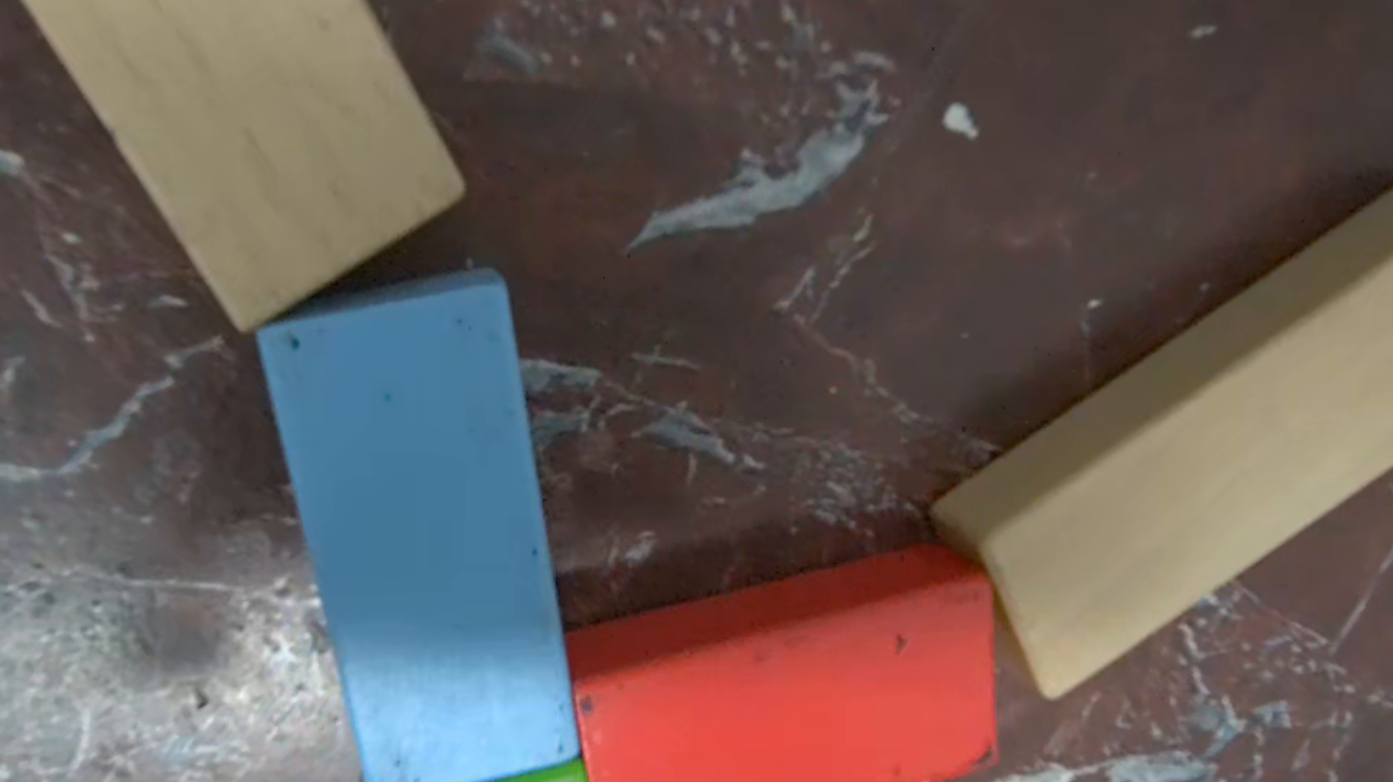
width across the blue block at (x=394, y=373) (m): 0.028
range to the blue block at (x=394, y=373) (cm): 11.1
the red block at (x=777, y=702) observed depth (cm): 13.4
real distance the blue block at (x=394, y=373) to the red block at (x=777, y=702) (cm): 6.7
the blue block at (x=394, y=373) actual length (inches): 2.4
